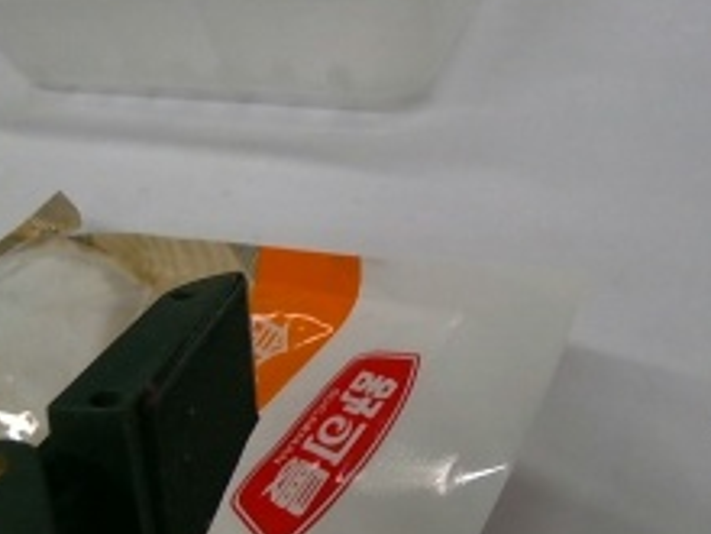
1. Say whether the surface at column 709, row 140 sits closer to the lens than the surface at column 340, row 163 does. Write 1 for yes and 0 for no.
1
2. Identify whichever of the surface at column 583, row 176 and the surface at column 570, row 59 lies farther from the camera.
surface at column 570, row 59
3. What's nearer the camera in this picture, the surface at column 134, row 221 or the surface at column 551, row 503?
surface at column 551, row 503
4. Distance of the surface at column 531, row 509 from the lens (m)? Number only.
0.159
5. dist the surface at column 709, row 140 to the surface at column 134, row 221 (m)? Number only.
0.204
